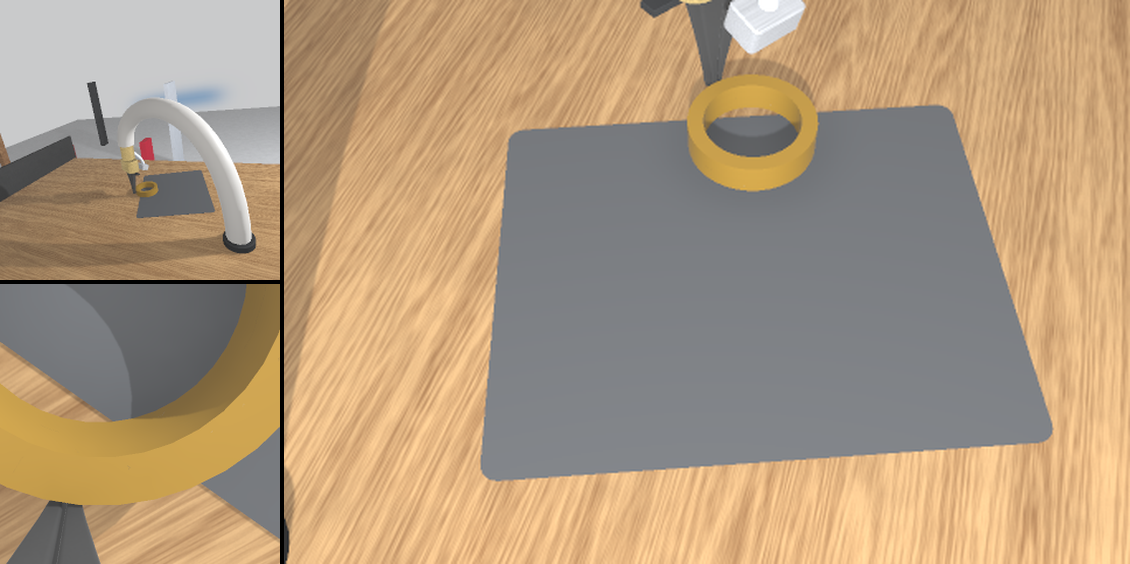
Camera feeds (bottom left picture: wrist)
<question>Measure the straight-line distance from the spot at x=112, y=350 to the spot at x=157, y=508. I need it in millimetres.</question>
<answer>50 millimetres</answer>
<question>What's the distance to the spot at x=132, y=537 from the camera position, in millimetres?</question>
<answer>129 millimetres</answer>
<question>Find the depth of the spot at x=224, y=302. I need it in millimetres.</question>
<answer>108 millimetres</answer>
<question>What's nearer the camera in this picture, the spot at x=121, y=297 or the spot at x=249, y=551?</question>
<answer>The spot at x=121, y=297</answer>
